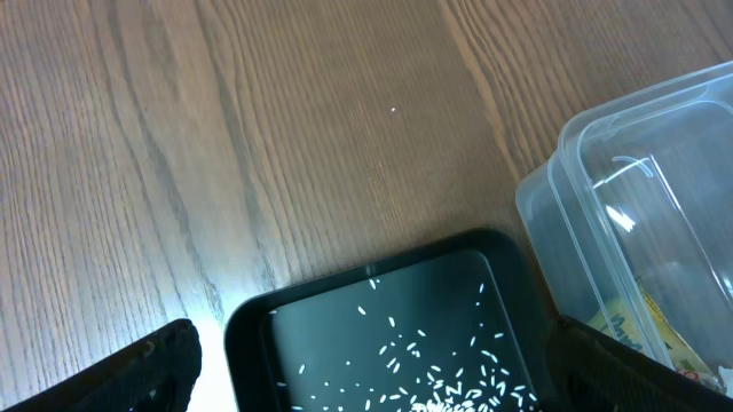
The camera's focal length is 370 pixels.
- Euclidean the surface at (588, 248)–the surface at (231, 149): 24 cm.
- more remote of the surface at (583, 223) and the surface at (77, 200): The surface at (77, 200).
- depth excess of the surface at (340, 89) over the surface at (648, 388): 23 cm.
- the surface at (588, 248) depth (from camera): 19 cm.
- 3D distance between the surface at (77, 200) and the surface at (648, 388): 34 cm.
